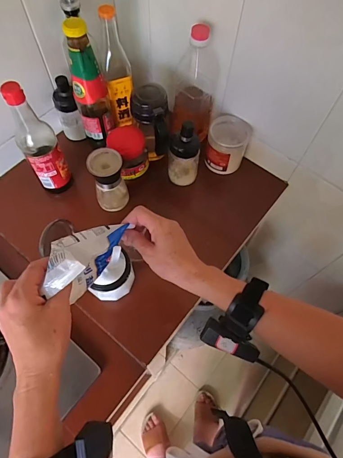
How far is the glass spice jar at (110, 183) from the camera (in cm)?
60.2
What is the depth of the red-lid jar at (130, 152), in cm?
62.8
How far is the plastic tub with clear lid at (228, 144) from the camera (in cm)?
68.4
